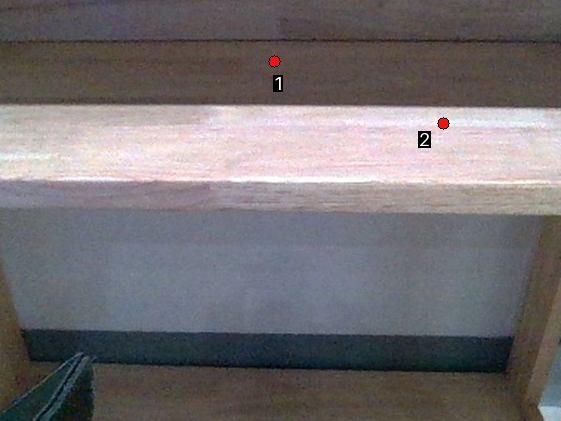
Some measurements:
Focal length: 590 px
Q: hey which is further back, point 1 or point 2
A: Point 1.
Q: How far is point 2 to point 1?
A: 6.9 inches.
